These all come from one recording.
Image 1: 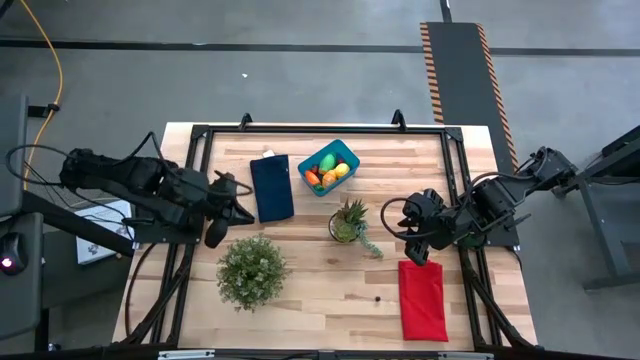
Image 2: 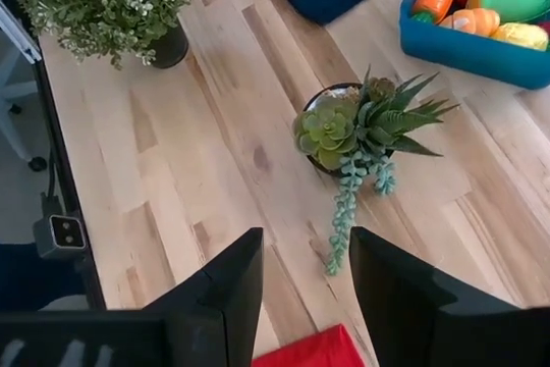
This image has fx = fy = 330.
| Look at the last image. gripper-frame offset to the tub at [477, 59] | right: 205mm / up: 57mm / forward: 289mm |
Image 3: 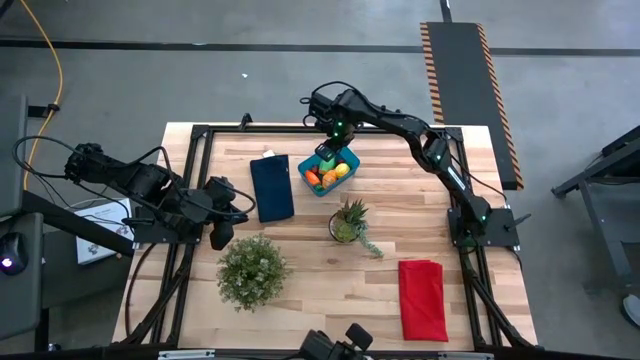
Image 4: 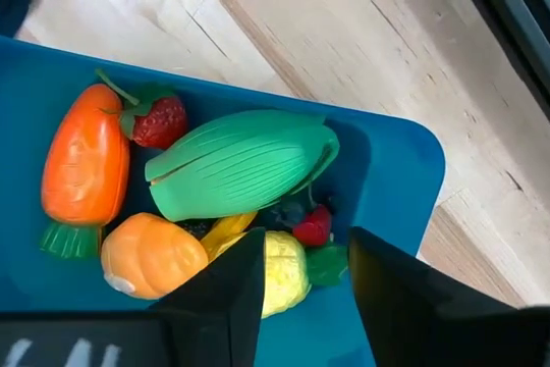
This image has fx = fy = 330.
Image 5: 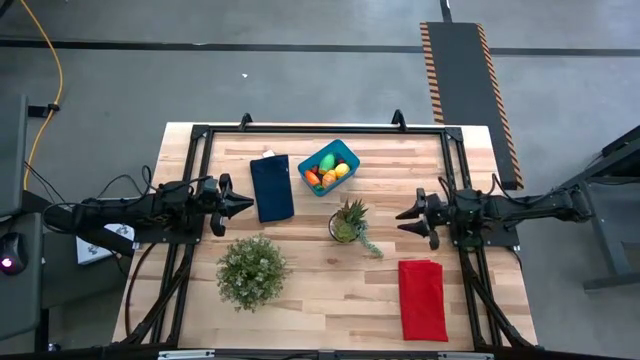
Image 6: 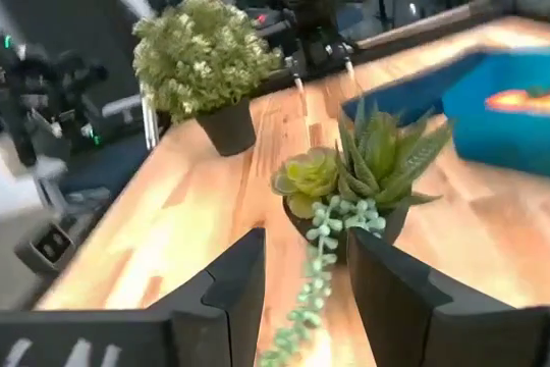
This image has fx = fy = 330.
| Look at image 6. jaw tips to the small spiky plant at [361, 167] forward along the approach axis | 107mm |
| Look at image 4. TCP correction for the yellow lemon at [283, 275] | left: 9mm / down: 42mm |
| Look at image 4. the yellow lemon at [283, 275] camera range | 161mm |
